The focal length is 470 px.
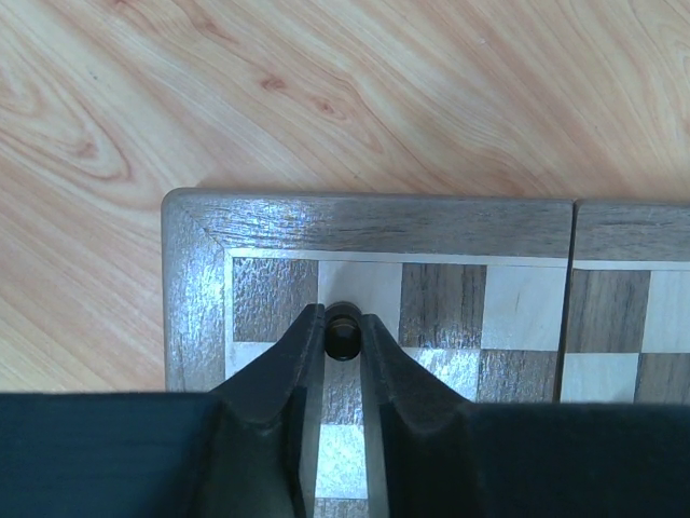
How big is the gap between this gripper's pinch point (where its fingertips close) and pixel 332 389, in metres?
0.04

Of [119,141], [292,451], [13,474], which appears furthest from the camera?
[119,141]

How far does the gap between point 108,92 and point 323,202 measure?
0.10m

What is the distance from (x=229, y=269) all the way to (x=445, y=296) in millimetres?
77

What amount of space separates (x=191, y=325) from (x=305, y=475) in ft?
0.32

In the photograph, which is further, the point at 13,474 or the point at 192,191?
the point at 192,191

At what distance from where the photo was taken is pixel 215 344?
6.60 inches

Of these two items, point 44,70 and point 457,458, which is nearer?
point 457,458

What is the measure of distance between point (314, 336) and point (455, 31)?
0.13 m

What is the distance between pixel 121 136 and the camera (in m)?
0.18

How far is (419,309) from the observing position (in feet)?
0.54

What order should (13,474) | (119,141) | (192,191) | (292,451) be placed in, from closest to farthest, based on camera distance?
(13,474) → (292,451) → (192,191) → (119,141)

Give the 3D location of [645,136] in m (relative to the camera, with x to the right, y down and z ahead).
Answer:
(0.119, -0.049, 0.184)

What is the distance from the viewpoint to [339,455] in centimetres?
17.4

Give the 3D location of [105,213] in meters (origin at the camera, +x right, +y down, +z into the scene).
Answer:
(-0.096, -0.018, 0.185)

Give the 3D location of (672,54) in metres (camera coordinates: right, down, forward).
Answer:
(0.127, -0.079, 0.179)

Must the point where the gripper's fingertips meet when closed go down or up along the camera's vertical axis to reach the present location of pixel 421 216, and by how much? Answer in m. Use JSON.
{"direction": "up", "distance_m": 0.035}

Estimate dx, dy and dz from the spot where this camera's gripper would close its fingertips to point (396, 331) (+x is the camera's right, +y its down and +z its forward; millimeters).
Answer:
(19, 6, 18)

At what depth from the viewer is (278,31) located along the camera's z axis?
176 millimetres

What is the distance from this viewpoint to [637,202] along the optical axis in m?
0.16

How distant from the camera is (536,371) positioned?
169mm

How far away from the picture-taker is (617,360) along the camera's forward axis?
0.555 ft

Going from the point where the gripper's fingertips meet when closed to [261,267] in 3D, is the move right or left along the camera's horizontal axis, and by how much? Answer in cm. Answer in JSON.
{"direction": "left", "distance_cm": 2.8}

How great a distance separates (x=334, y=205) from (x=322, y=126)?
0.129 ft

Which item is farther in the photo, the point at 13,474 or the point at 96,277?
the point at 96,277

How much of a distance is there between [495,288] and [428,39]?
0.10m

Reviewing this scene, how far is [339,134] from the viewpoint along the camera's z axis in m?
0.18
